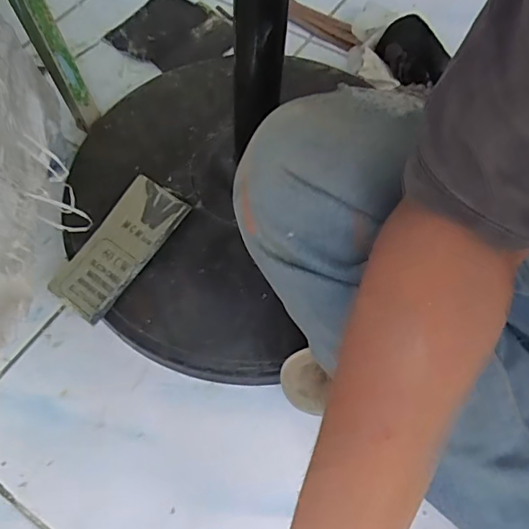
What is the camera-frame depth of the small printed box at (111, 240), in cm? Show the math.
Opposite edges: (165, 189), (69, 305)
Real size across the line of sight ≈ 13.9 cm
Size in the image = √((165 - 69)² + (305 - 189)²) = 151 px
Focal length ≈ 500 px
Depth = focal length · real size / size in the image = 500 · 13.9 / 151 = 46.0 cm
